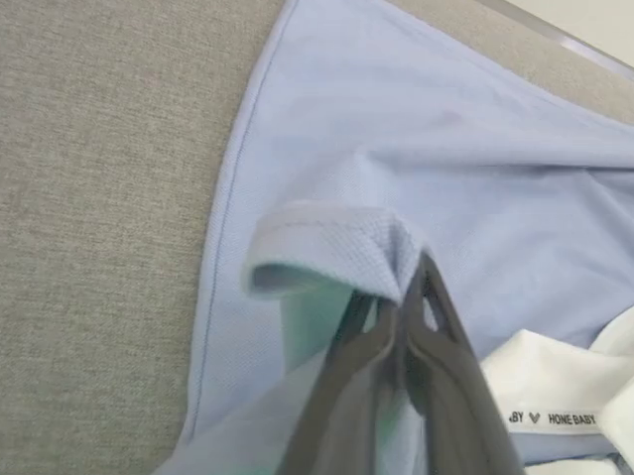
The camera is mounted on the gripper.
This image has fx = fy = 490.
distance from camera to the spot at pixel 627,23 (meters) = 1.132
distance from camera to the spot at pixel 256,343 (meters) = 0.182
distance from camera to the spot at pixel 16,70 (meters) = 0.197
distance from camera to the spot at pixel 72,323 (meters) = 0.166
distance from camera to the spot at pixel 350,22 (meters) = 0.285
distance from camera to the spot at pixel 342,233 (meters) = 0.086
